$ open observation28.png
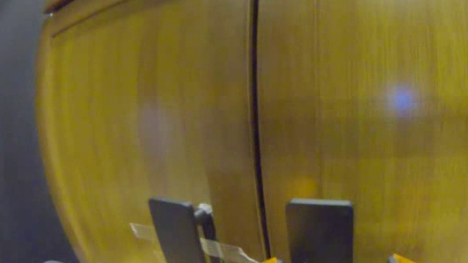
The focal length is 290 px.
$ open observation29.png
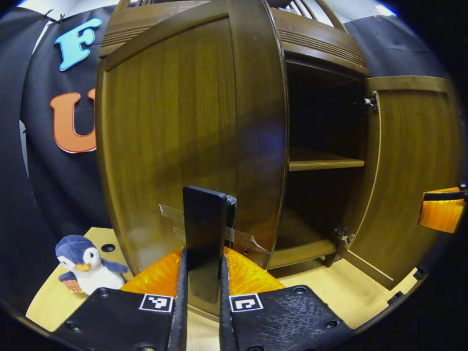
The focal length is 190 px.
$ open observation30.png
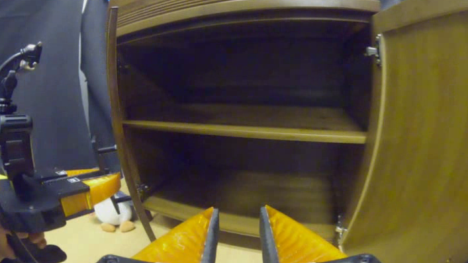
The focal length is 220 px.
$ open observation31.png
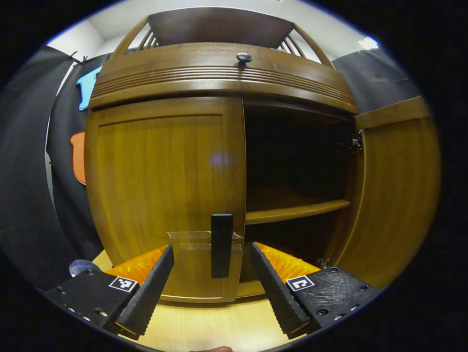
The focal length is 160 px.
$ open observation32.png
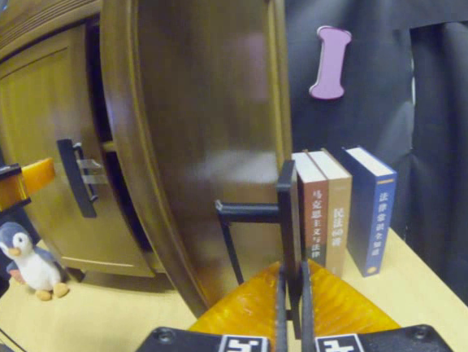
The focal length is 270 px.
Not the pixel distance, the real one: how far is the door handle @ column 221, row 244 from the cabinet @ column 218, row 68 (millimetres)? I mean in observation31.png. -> 299 mm
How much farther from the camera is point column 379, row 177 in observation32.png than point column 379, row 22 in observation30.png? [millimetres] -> 169 mm
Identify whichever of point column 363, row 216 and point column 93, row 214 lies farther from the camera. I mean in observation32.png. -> Point column 363, row 216
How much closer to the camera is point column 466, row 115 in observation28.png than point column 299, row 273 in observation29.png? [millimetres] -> 351 mm
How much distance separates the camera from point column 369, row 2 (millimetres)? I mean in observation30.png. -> 203 mm
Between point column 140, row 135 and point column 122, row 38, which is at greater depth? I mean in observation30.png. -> Point column 140, row 135
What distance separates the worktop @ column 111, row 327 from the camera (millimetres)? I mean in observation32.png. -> 437 mm
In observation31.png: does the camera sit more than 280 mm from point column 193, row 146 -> Nope
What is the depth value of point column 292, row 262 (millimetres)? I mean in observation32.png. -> 120 mm
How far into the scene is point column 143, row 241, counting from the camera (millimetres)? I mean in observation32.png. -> 471 mm
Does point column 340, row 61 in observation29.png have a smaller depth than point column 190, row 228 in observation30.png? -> Nope
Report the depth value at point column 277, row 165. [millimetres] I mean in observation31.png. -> 508 mm
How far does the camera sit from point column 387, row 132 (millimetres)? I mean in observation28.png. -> 118 mm
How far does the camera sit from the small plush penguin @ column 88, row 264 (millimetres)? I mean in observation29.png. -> 229 mm
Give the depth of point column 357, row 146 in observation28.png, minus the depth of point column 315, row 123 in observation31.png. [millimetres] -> -198 mm
